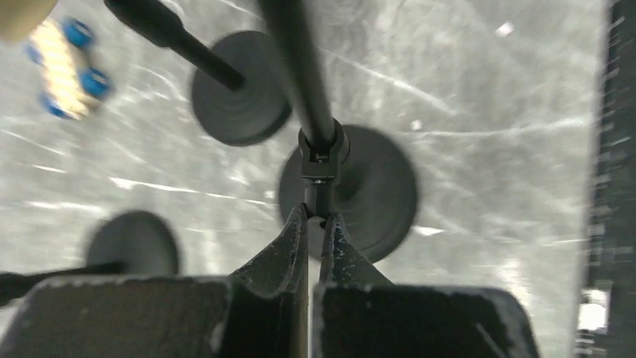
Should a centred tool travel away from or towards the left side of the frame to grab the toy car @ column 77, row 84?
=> towards
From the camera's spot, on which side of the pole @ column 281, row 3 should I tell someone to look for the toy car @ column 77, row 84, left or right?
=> left
